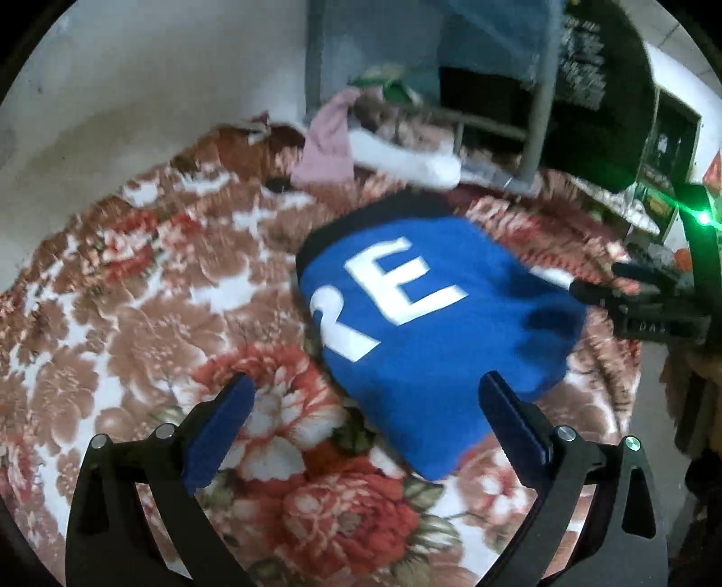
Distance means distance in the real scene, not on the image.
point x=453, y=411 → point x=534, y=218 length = 515 mm
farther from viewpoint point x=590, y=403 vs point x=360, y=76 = Point x=360, y=76
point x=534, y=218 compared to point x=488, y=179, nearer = Point x=534, y=218
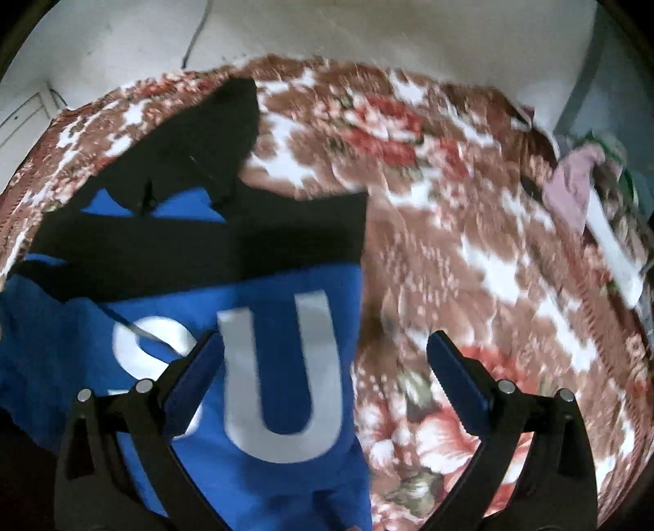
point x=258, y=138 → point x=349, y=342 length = 381 mm
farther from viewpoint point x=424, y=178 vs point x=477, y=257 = Point x=424, y=178
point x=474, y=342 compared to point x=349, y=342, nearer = Point x=349, y=342
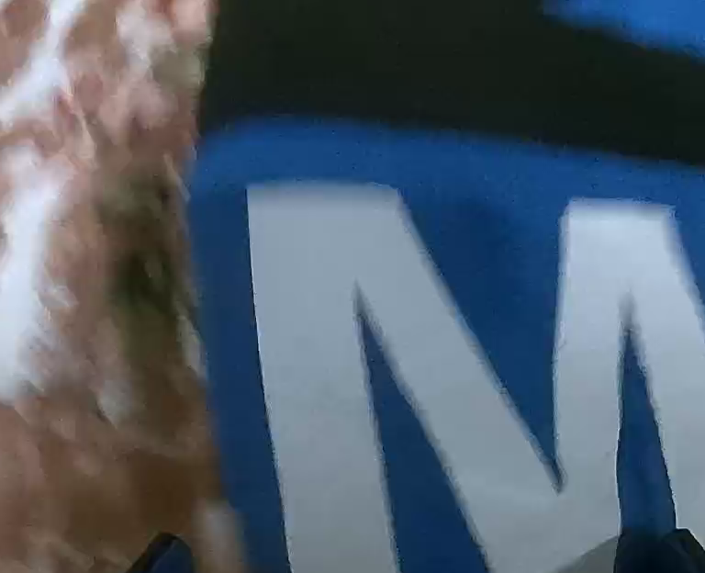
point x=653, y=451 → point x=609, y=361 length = 24 mm
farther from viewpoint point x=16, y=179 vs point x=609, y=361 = Point x=16, y=179
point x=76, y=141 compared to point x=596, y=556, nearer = Point x=596, y=556
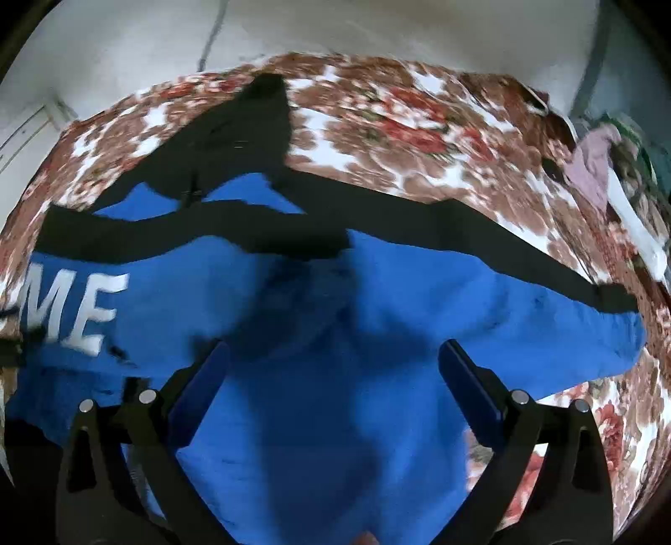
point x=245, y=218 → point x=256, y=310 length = 97 mm
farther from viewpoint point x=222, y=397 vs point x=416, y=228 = Point x=416, y=228
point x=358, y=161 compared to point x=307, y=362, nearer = Point x=307, y=362
